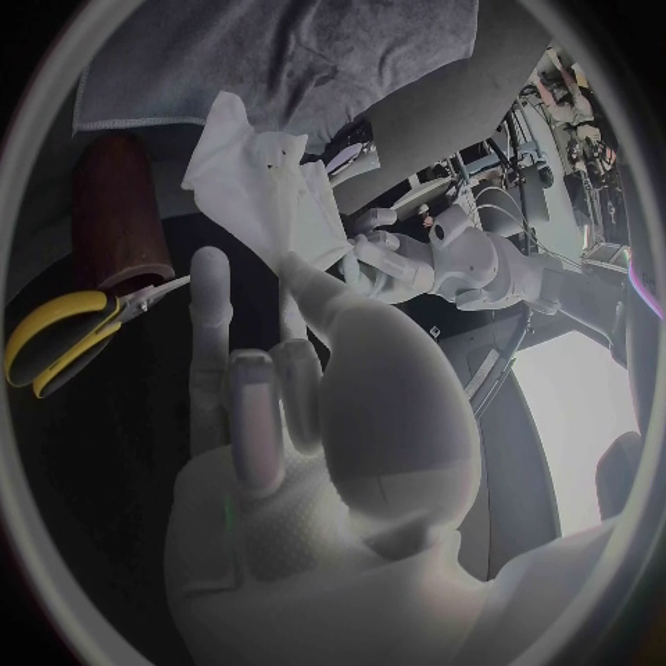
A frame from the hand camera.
Q1. Is point (x=490, y=361) less than 100cm from the camera?
A1. Yes.

Q2. Tell me the distance between the camera and point (x=403, y=171). Answer in a sentence.
A2. Point (x=403, y=171) sits 47.3cm from the camera.

Q3. which is nearer, point (x=361, y=125) or point (x=372, y=140)
Answer in a sentence.
A3. Out of point (x=361, y=125) and point (x=372, y=140), closest to the camera is point (x=361, y=125).

Q4. What's the camera's distance to point (x=378, y=147)? Answer in a sentence.
A4. Point (x=378, y=147) is at a depth of 31.3cm.

Q5. Need depth of point (x=408, y=136) from the camera. Answer in a sentence.
A5. The photo places point (x=408, y=136) at a depth of 29.5cm.

Q6. I need the actual distance from point (x=453, y=147) to point (x=490, y=361), not the on-screen one. Answer in a sentence.
A6. In the real scene, point (x=453, y=147) and point (x=490, y=361) are separated by 66.3cm, point to point.

